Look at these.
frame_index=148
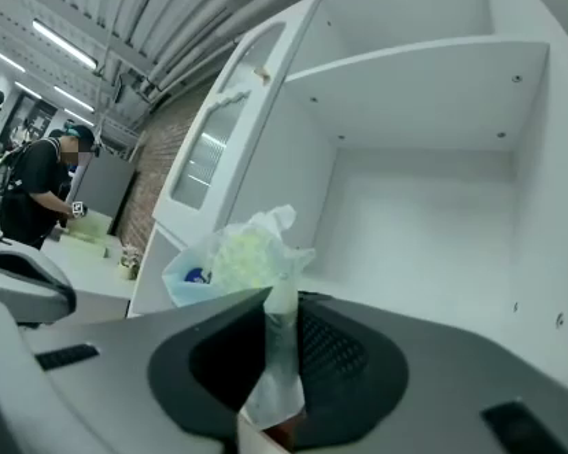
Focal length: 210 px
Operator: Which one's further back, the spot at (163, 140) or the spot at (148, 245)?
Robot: The spot at (163, 140)
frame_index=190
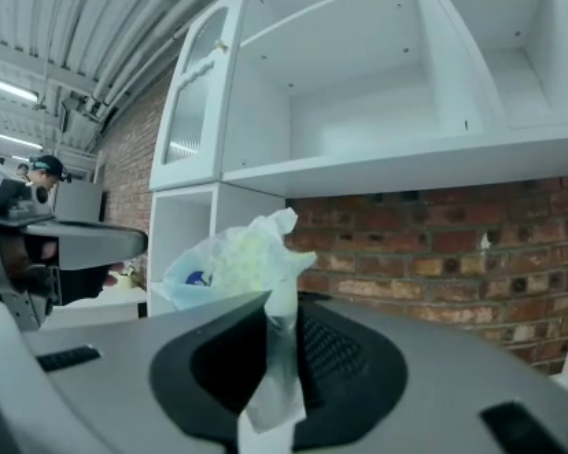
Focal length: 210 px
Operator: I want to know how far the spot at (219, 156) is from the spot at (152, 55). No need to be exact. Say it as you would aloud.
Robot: One hundred seventy-eight centimetres
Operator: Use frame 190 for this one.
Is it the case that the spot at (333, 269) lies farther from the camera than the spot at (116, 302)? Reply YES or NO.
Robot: NO
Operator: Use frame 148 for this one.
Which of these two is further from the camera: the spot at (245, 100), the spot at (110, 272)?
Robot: The spot at (110, 272)
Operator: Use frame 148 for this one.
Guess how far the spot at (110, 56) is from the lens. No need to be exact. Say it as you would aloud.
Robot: One hundred eighty-two centimetres
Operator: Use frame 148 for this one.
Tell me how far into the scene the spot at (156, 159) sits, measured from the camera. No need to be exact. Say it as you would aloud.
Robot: One hundred seventy-three centimetres
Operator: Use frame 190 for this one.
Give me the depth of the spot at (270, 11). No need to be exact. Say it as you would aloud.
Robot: Forty-four centimetres
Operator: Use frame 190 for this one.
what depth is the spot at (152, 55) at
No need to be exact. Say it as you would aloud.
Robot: One hundred seventeen centimetres
